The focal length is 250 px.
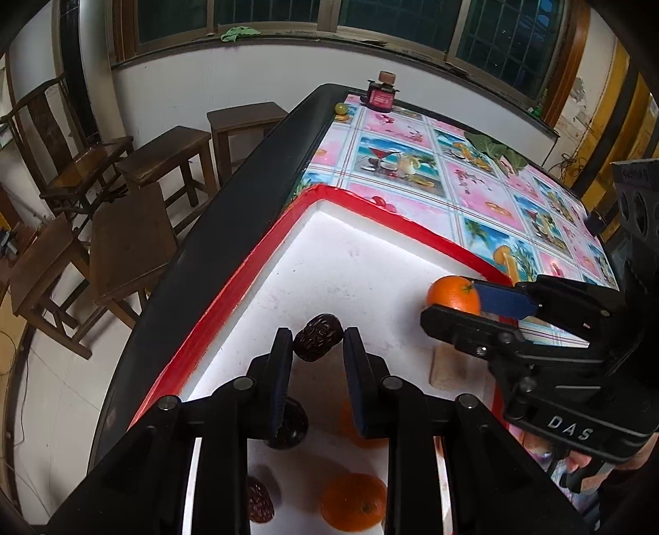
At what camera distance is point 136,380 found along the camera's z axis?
12.9 centimetres

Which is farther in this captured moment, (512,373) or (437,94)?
(437,94)

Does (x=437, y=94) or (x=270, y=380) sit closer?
(x=270, y=380)

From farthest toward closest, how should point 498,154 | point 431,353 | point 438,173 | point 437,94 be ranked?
point 437,94 > point 498,154 > point 438,173 > point 431,353

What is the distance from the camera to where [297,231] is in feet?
0.683

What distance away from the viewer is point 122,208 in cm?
58.8

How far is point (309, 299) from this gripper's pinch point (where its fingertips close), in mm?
49

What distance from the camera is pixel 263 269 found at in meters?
0.174

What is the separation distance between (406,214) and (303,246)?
4.96 inches

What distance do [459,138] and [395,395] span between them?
56.8 centimetres

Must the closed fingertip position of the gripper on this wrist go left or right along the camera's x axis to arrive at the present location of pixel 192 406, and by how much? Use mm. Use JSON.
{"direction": "left", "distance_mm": 42}

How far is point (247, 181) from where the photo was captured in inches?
10.11

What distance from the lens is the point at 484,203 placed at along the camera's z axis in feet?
0.975

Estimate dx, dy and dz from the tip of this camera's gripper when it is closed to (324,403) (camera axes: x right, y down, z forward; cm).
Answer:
(0.5, 4.5, 0.6)

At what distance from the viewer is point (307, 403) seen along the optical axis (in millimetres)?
136

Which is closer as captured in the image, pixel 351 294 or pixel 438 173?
pixel 351 294

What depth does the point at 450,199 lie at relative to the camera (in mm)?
286

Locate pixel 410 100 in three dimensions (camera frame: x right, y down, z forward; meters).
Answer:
(0.467, -0.841, 0.994)

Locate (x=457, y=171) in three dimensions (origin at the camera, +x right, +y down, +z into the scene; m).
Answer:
(0.225, -0.157, 0.339)

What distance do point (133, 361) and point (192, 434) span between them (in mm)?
115

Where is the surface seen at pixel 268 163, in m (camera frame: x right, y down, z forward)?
(-0.058, -0.127, 0.281)

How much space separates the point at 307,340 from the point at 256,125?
1.138 meters

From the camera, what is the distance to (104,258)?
0.489m

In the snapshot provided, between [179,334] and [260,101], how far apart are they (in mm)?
1367

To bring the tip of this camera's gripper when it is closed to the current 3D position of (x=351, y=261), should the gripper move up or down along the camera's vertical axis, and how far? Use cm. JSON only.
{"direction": "up", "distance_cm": 4.2}

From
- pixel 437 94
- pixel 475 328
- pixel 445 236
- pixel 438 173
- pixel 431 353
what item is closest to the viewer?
pixel 475 328

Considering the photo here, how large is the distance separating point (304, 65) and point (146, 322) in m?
1.300
